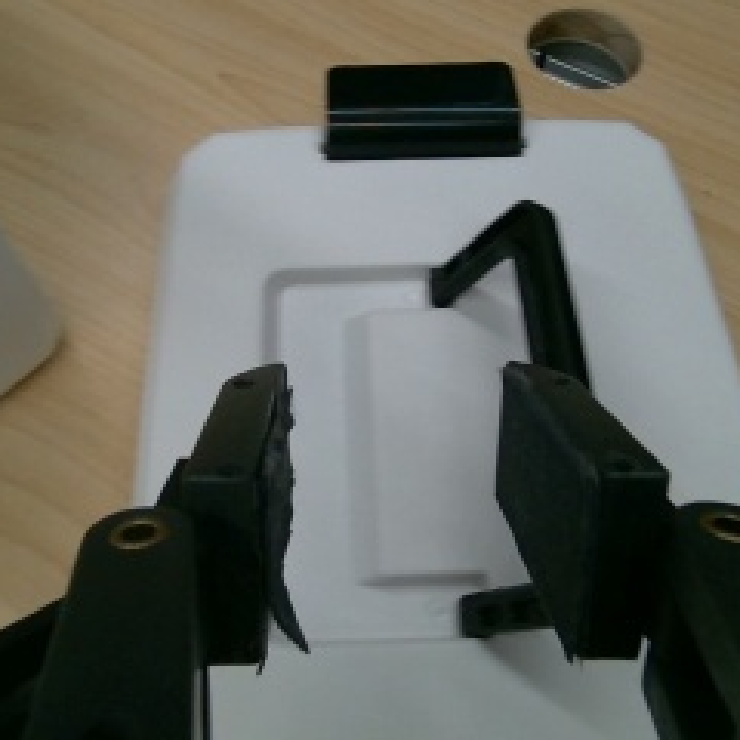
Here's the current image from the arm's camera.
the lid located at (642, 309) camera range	0.209 m.
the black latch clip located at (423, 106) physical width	0.032 m.
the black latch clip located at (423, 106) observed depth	0.221 m.
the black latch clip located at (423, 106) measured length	0.063 m.
